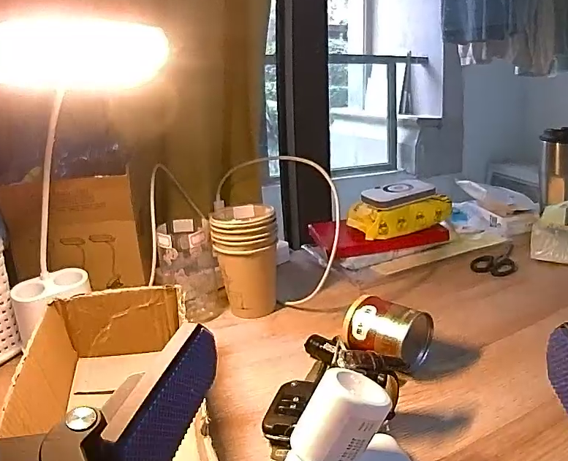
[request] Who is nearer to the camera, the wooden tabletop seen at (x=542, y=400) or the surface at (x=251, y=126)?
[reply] the wooden tabletop seen at (x=542, y=400)
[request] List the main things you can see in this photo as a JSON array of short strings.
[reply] ["desk lamp", "cardboard boxes", "stack of paper cups", "clear plastic cup", "white cable", "metal tin", "scissors", "yellow packet", "window", "hanging clothes", "wooden tabletop"]
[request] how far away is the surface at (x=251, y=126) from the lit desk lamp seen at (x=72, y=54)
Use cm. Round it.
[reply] 33 centimeters
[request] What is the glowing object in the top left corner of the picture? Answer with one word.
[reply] Lamp
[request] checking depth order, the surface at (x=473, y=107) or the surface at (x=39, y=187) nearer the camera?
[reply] the surface at (x=39, y=187)
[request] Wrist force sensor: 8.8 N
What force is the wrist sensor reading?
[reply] 8.8 N
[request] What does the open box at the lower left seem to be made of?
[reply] It seems to be made of brown cardboard.
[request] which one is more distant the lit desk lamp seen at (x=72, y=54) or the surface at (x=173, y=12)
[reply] the surface at (x=173, y=12)
